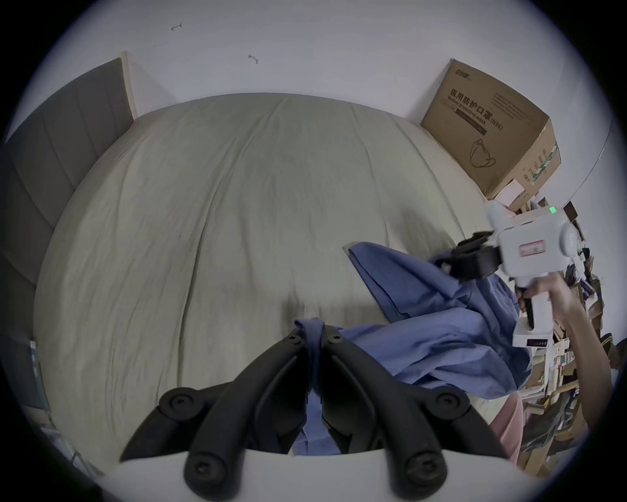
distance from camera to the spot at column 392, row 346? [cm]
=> 16.2 centimetres
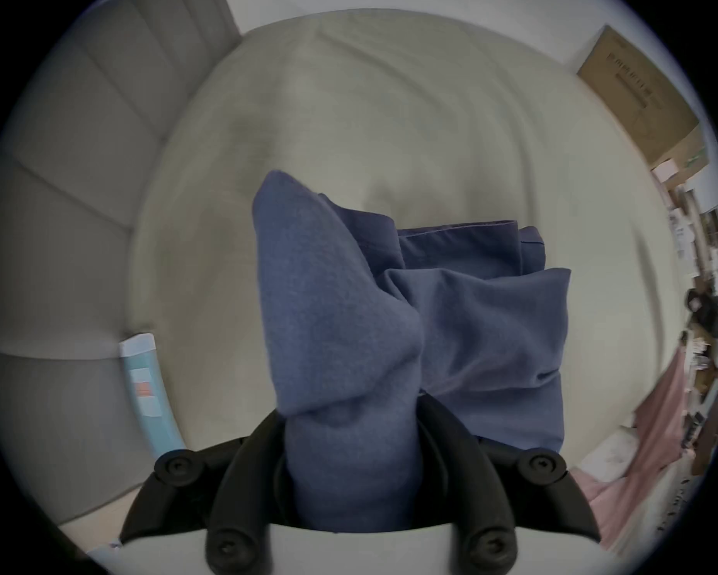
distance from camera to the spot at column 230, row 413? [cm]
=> 14.5 centimetres
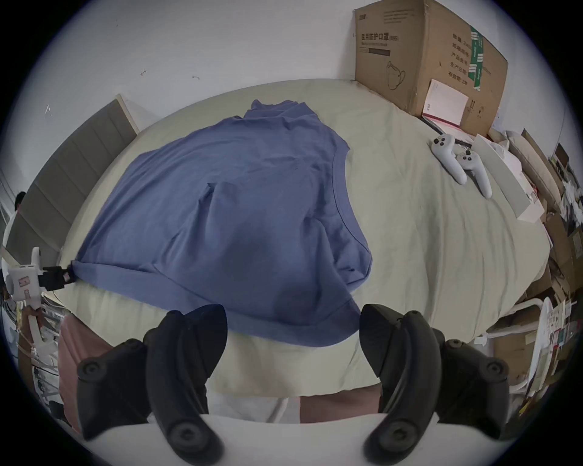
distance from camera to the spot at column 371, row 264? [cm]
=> 16.5 centimetres
